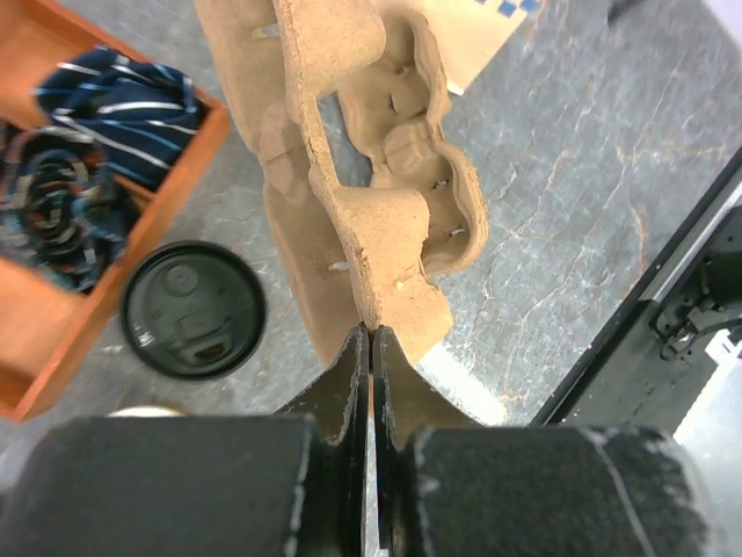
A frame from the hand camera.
how far away is the takeout coffee near (x=194, y=310) from the pulp cup carrier near (x=388, y=224)
I need it in inches. Tell me briefly.
Answer: About 7 in.
Along the viewing direction, how far away is the pulp cup carrier, in inches? Tell me briefly.
Answer: Maybe 6 in.
In the real world, how wide is the takeout coffee, in inches? Tell me briefly.
Answer: It measures about 3 in.
Looking at this photo, what's the depth of the takeout coffee, in inches? Tell me briefly.
Answer: 11 in.
